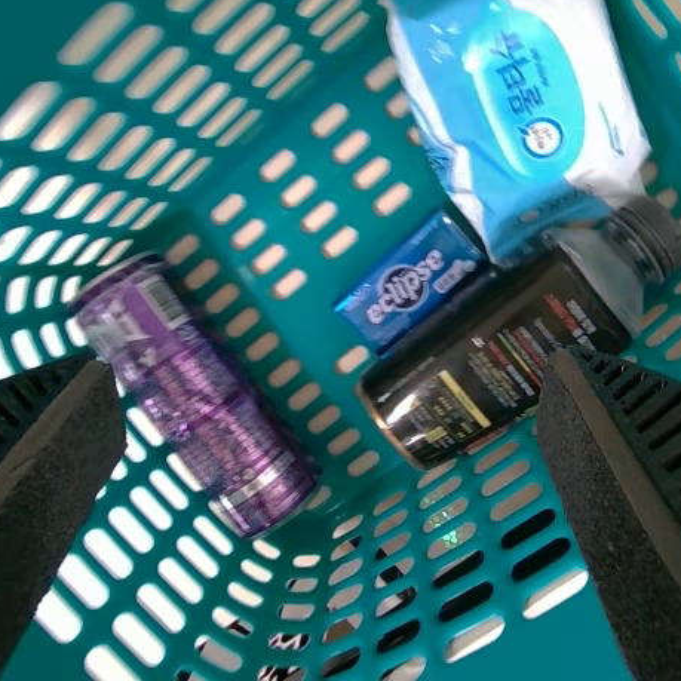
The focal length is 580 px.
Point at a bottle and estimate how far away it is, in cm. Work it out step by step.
Location: (465, 377)
Endpoints: (384, 434), (678, 224)
Apparent span = sqrt((678 - 384)^2 + (434 - 224)^2) = 361 px
Actual span: about 16.9 cm
Distance from the camera = focal length * actual span / apparent span = 580 * 16.9 / 361 = 27.2 cm
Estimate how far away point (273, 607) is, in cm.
28.4
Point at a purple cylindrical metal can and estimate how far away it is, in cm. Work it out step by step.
Location: (184, 380)
Endpoints: (104, 273), (285, 516)
Apparent span = sqrt((285 - 104)^2 + (516 - 273)^2) = 303 px
Actual span: about 14.8 cm
Distance from the camera = focal length * actual span / apparent span = 580 * 14.8 / 303 = 28.3 cm
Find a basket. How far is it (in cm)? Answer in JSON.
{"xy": [211, 117], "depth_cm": 25.3}
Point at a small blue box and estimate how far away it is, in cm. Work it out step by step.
Location: (432, 264)
Endpoints: (358, 329), (463, 235)
Apparent span = sqrt((463 - 358)^2 + (329 - 235)^2) = 141 px
Actual span: about 7.2 cm
Distance from the camera = focal length * actual span / apparent span = 580 * 7.2 / 141 = 29.6 cm
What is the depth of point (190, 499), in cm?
30.8
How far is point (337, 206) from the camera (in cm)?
31.6
